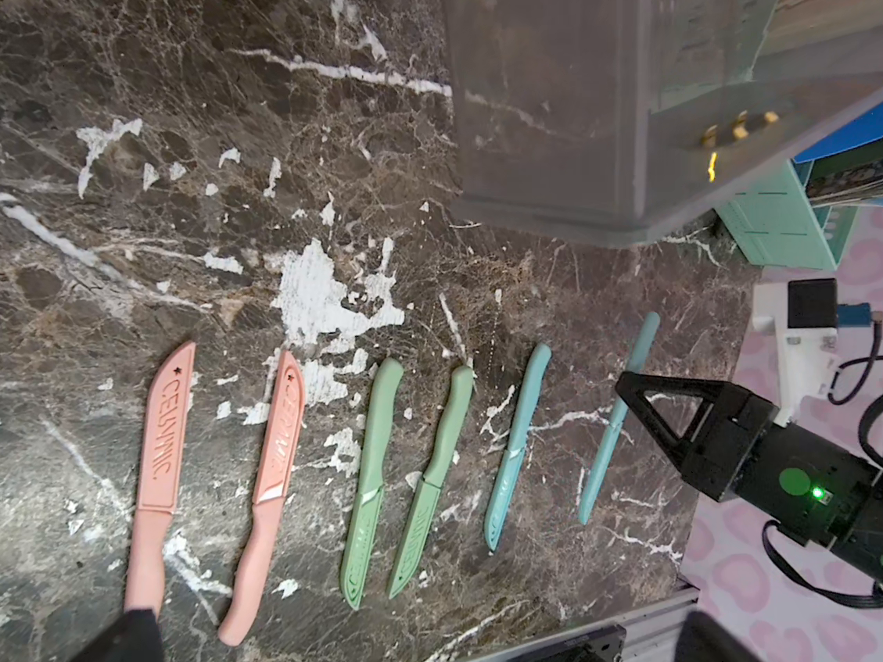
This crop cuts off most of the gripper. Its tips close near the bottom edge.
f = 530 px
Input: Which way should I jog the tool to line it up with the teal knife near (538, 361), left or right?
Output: right
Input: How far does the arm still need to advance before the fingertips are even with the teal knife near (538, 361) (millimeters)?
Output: 318
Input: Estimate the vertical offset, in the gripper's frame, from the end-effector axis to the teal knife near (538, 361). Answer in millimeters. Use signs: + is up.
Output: -121
